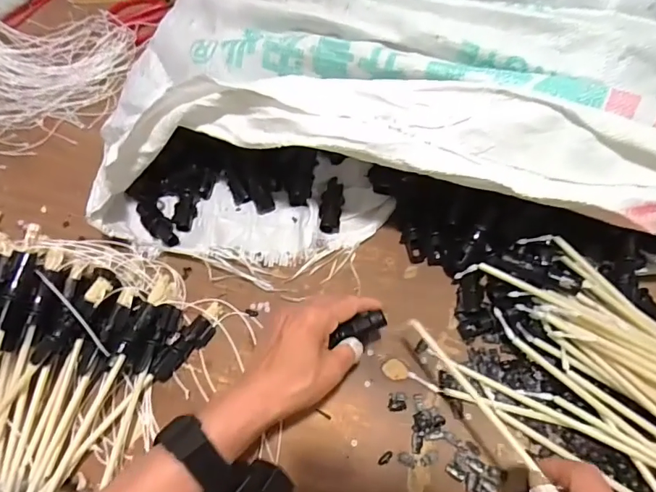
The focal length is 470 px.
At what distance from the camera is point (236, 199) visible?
20.19 inches

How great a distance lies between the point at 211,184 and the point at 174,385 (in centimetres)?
21.3

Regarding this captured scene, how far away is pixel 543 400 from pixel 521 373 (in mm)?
27

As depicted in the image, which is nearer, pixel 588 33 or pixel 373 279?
pixel 588 33

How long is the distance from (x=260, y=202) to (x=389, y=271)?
0.155m

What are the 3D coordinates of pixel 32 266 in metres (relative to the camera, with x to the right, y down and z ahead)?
(-0.253, 0.018, 0.400)

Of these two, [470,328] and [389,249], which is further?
[389,249]

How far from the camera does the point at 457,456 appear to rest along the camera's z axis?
1.260 feet

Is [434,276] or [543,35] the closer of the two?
[543,35]

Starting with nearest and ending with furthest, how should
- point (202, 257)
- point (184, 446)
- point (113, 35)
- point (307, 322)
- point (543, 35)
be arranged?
1. point (184, 446)
2. point (307, 322)
3. point (543, 35)
4. point (202, 257)
5. point (113, 35)

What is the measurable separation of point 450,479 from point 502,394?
0.083m

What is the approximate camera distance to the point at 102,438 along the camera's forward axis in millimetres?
396

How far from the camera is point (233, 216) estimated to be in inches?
19.92

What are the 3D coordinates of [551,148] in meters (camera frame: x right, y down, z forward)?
(0.174, -0.076, 0.364)

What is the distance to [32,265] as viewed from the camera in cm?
40.1

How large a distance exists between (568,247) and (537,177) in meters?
0.083

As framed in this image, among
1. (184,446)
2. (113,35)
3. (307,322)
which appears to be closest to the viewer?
(184,446)

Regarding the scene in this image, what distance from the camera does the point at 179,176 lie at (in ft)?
1.646

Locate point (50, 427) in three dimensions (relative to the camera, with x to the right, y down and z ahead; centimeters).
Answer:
(-23.1, 15.2, 38.9)

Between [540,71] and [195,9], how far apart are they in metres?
0.360

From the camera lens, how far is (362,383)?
419 mm

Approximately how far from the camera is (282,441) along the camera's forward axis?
0.395 m

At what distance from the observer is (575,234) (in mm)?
409
